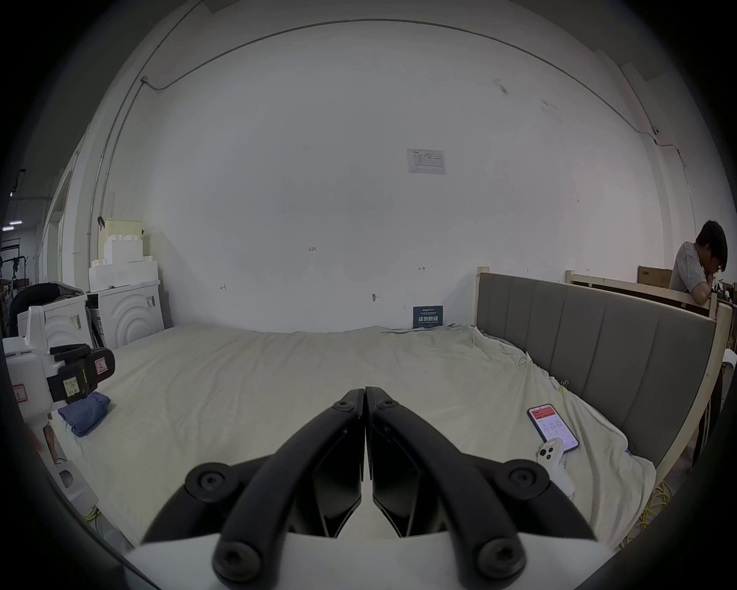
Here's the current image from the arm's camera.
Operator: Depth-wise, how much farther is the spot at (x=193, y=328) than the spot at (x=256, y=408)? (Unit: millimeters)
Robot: 635 millimetres
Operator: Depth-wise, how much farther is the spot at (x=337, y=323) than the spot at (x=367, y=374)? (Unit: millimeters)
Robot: 552 millimetres
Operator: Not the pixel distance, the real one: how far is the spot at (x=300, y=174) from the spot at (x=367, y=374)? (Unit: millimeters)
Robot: 1128 millimetres
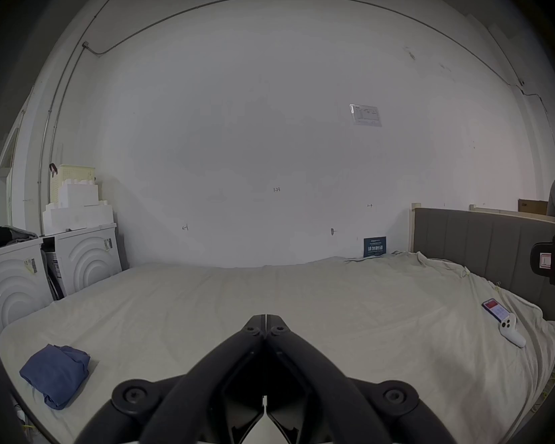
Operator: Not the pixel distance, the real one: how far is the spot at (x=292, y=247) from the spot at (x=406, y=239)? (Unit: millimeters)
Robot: 840 millimetres
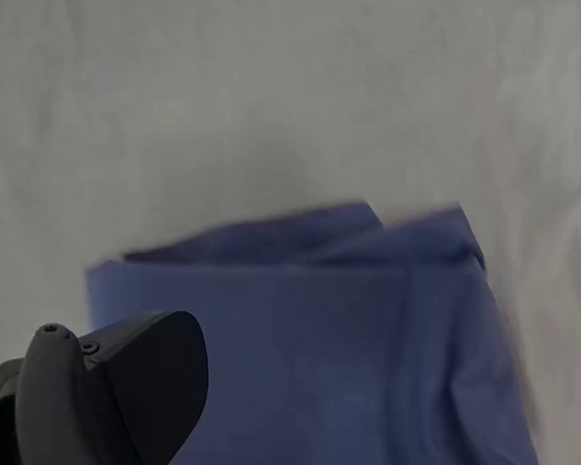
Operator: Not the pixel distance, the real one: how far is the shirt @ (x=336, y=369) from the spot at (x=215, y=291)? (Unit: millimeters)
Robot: 76 millimetres
